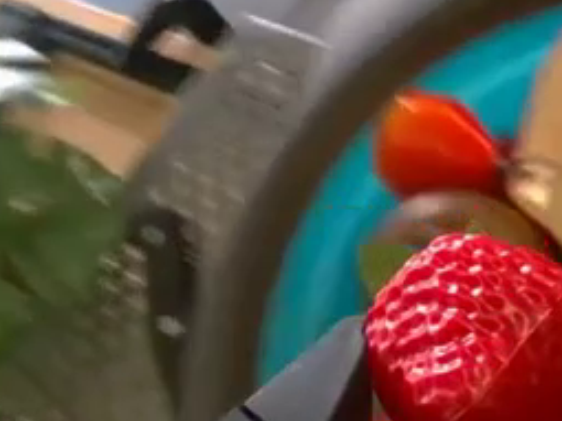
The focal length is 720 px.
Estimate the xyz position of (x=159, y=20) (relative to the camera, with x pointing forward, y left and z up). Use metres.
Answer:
(0.532, 0.082, 0.135)

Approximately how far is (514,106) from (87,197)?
0.185 meters

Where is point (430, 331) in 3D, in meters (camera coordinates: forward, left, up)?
(0.087, -0.019, -0.015)

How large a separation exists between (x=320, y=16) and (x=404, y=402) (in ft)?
5.692

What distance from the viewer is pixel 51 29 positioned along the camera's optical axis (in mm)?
604

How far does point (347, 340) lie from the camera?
0.093 m

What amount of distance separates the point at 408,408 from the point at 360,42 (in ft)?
0.400

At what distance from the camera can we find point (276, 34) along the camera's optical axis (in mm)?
323

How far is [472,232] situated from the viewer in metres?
0.152

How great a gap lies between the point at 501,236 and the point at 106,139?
42.3 centimetres

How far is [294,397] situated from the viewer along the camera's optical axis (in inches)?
3.02

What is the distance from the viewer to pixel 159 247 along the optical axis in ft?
0.929

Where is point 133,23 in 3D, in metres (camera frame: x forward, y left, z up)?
(0.583, 0.110, 0.145)

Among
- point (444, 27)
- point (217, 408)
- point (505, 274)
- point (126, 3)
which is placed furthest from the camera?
point (126, 3)

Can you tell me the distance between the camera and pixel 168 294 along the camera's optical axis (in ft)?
0.888

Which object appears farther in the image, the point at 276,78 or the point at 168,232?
the point at 276,78

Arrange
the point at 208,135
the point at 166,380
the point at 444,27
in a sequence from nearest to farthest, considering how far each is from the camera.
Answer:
the point at 444,27 → the point at 166,380 → the point at 208,135

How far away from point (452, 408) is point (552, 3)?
133mm

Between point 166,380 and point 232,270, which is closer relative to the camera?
point 232,270

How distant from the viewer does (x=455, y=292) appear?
8.8 cm

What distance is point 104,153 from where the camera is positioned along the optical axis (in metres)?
0.530

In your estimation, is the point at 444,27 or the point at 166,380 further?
the point at 166,380
